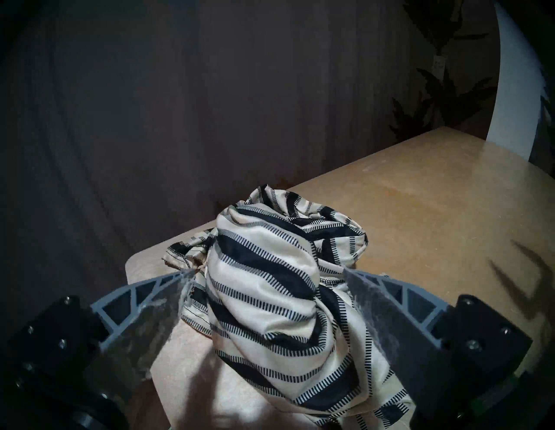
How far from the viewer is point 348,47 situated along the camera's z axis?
2.929ft

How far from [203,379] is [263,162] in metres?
0.93

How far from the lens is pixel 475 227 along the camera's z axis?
0.30 metres

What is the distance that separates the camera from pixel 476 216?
31.7cm

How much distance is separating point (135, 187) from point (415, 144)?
93.9 cm

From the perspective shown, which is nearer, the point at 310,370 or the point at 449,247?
the point at 310,370

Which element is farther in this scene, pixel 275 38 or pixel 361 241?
pixel 275 38

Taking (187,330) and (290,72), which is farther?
(290,72)

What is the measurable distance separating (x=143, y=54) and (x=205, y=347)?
77.2 cm

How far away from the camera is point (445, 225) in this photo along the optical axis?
0.31 meters

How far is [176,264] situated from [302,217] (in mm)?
170

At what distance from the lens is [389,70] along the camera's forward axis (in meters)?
1.11

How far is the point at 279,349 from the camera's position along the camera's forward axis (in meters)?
0.12

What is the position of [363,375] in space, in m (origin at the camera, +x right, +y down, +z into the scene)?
(0.059, 0.105, 0.121)

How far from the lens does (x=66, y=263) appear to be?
65.4cm

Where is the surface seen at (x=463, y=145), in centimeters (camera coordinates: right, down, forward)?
(64.9, -23.3, 61.2)

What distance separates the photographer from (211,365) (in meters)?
0.17

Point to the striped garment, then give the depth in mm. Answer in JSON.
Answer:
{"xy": [270, 287], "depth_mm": 131}
